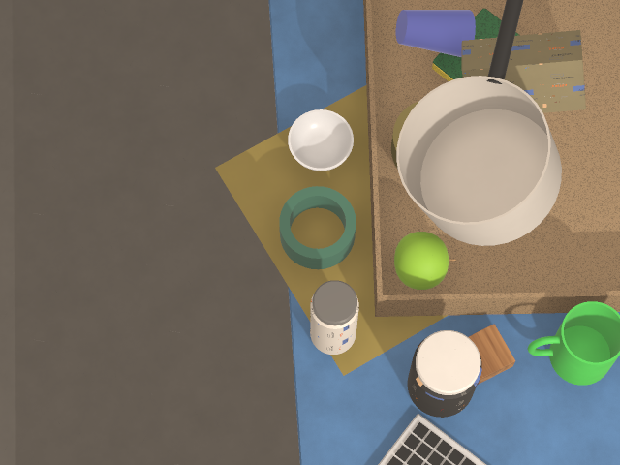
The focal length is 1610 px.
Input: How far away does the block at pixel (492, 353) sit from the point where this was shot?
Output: about 2.12 m
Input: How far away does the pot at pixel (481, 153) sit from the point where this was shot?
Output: about 2.16 m
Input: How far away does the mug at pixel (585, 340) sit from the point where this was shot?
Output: about 2.16 m
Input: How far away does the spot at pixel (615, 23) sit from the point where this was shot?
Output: about 2.31 m
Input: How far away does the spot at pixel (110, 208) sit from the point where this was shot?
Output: about 2.91 m
